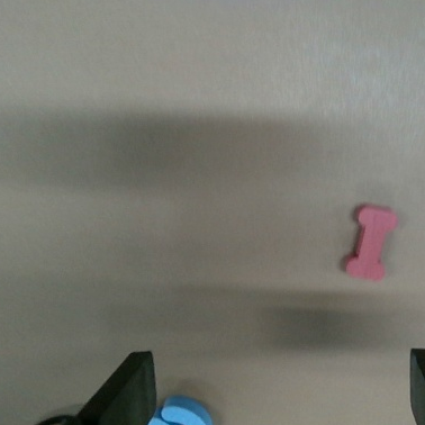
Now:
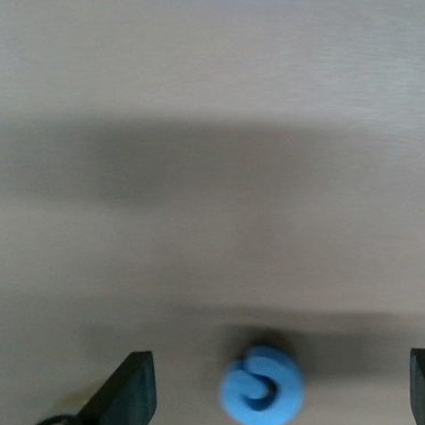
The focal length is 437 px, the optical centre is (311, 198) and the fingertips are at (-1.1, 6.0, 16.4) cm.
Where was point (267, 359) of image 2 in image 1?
[180, 408]
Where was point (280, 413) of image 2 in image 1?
out of view
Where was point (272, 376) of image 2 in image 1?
[184, 422]
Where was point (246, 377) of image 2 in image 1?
[162, 424]
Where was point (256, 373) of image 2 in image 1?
[171, 421]
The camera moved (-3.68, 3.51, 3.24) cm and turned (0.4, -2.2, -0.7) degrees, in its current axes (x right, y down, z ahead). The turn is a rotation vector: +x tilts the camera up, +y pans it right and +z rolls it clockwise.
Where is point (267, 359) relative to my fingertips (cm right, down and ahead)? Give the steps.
In image 1: (180, 408)
Lens distortion: small
Corrected for the turn = (180, 408) rotated by (-0.4, 2.2, 0.7) degrees = (195, 408)
Parallax in x = 195 − 267 = -72 px
Pixels from centre = 195 − 311 = -116 px
Depth = (focal length × move right − pixels from centre × move ahead) / parallax = (437 × (-3.68) − (-116) × 3.24) / (-72) = (-1608.16 − (-375.84)) / (-72) = -1232.32 / (-72) = 17.1 cm
Right of the camera = (x − centre x) × depth / focal length = (267 − 311) × 17.1 / 437 = -1.7 cm
Down from the camera = (y − centre y) × depth / focal length = (359 − 198) × 17.1 / 437 = 6.3 cm
From the fingertips = (right, down, depth) − fingertips = (-1.7, 6.3, 17.1) − (-1.1, 6.0, 16.4) = (-0.6, 0.3, 0.7) cm
Between the fingers? maybe
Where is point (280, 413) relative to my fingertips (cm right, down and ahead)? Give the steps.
In image 1: out of view, so can't triangulate
Depth ≈ 16.9 cm
Right of the camera = (x − centre x) × depth / focal length = (280 − 311) × 16.9 / 437 = -1.2 cm
Down from the camera = (y − centre y) × depth / focal length = (413 − 198) × 16.9 / 437 = 8.3 cm
From the fingertips = (right, down, depth) − fingertips = (-1.2, 8.3, 16.9) − (-1.1, 6.0, 16.4) = (-0.1, 2.3, 0.5) cm
Between the fingers? no
